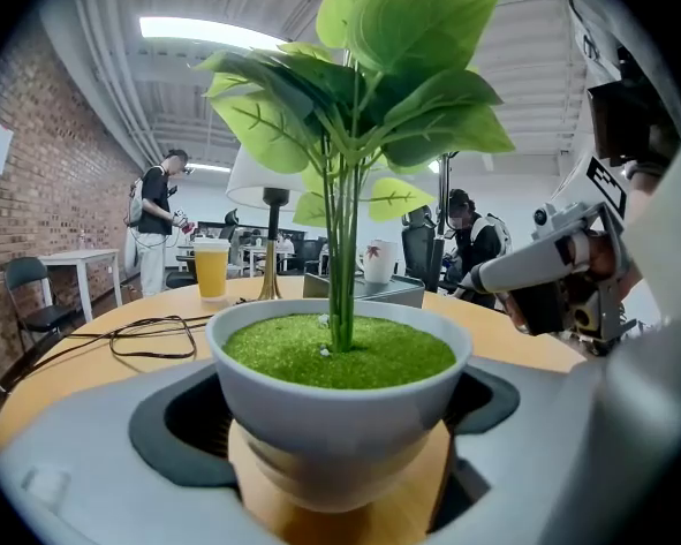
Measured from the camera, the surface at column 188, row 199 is 3.39 meters away.
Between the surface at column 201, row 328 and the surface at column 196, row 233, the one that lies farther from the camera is the surface at column 196, row 233.
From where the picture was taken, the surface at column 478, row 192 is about 2.69 meters away.
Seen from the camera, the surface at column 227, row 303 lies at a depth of 0.32 meters.
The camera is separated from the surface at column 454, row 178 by 2.96 meters.
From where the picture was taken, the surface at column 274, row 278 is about 0.25 meters away.
